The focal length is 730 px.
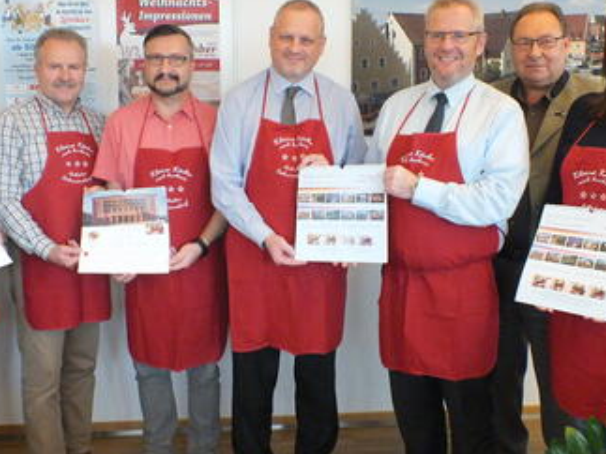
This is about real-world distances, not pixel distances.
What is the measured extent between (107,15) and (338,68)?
101 cm

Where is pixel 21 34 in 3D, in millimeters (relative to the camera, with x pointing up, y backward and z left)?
(814, -3078, 1189)

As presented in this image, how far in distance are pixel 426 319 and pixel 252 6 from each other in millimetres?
1599

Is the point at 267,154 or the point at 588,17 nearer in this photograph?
the point at 267,154

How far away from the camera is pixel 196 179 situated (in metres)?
2.61

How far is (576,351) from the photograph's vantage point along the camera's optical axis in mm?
2124

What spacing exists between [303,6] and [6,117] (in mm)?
1117

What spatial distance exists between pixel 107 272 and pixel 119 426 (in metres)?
1.20

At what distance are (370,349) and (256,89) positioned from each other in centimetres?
147

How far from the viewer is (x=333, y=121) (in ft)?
8.18

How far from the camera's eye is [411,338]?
233 centimetres

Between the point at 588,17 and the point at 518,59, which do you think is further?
the point at 588,17

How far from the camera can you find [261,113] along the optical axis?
8.12 feet

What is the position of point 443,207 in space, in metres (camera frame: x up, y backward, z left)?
(0.06, -2.14, -0.42)

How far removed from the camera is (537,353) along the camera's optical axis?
258 centimetres

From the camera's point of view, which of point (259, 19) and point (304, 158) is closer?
point (304, 158)

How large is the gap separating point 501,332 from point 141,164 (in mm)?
1490

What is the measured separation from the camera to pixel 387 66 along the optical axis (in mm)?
3164

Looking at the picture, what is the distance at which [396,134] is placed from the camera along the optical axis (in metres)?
2.36

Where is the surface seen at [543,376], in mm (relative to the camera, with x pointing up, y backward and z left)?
(-528, -2574, -853)

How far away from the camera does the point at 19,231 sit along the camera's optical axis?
2.51 metres
